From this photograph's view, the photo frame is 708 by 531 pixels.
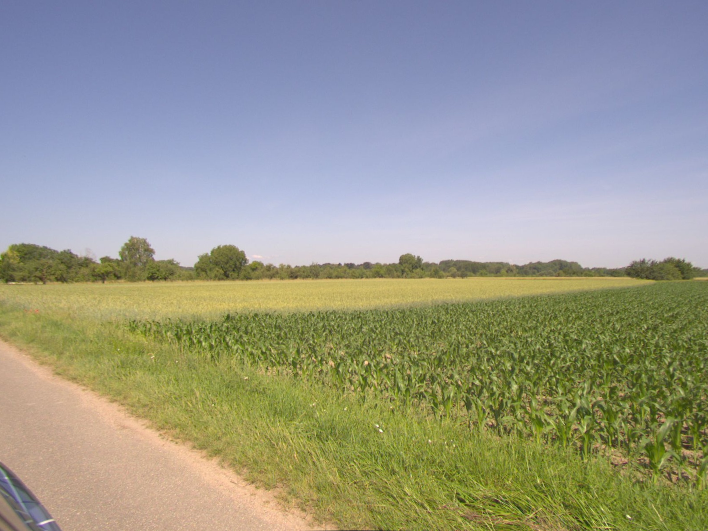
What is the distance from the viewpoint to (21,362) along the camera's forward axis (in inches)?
309

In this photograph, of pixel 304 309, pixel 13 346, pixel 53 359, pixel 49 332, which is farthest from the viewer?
pixel 304 309

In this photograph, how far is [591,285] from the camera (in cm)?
7013

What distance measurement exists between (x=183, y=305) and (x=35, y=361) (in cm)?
1207

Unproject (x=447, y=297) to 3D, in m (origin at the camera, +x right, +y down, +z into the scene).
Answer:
(7.41, 2.41, 34.77)

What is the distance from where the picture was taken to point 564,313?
20833 mm

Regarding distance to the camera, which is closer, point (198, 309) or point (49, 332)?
point (49, 332)

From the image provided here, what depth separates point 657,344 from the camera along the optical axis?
11243 mm

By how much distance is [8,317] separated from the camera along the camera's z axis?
15555mm

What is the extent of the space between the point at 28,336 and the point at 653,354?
1392 cm

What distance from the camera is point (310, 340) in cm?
1443

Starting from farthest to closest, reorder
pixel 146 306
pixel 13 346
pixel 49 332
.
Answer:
1. pixel 146 306
2. pixel 49 332
3. pixel 13 346

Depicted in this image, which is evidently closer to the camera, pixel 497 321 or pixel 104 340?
pixel 104 340

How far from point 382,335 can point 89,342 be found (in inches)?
309

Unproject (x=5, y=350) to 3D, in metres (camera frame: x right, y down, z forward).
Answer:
(-7.16, 1.69, 9.17)

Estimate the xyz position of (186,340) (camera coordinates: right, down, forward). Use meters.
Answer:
(-4.15, 1.82, 11.07)

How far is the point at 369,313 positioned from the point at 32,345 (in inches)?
543

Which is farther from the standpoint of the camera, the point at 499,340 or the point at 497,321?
the point at 497,321

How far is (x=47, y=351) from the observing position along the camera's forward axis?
827 cm

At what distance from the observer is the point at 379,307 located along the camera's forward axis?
85.3 feet

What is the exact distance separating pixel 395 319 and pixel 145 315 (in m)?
10.1

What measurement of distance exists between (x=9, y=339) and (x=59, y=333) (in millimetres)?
1722

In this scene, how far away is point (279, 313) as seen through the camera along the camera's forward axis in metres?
20.5
